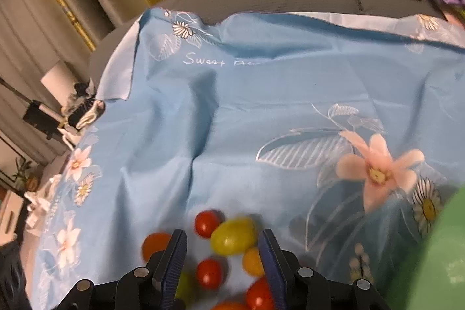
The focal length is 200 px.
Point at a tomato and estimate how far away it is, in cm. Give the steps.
Location: (207, 221)
Opposite edges: (198, 233), (214, 211)
Size in pixels = sqrt((214 - 198)^2 + (233 - 211)^2) = 27 px
True size ≈ 2.7 cm
Depth = focal length * true size / size in pixels = 200 * 2.7 / 27 = 20.0 cm
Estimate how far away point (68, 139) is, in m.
0.565
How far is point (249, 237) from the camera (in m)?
0.166
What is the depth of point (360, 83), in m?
0.231
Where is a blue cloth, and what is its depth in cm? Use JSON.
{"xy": [231, 119], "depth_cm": 27.7}
